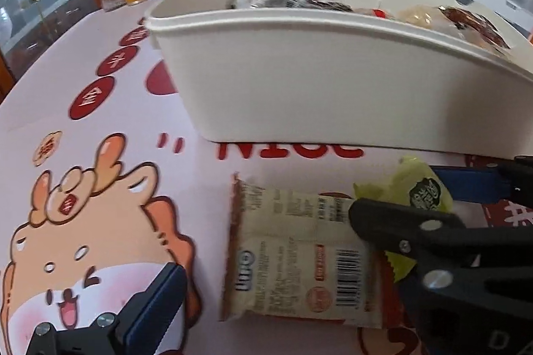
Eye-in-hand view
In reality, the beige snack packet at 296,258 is 6.5 cm wide.
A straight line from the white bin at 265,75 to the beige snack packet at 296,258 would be 8.2 cm long.
